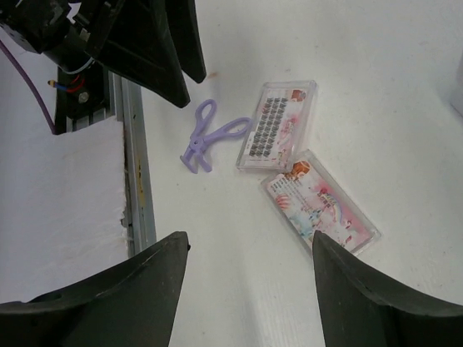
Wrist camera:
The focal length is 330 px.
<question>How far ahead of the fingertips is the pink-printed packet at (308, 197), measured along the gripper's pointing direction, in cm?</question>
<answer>Roughly 12.7 cm</answer>
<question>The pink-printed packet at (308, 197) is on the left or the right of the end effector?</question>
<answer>Right</answer>
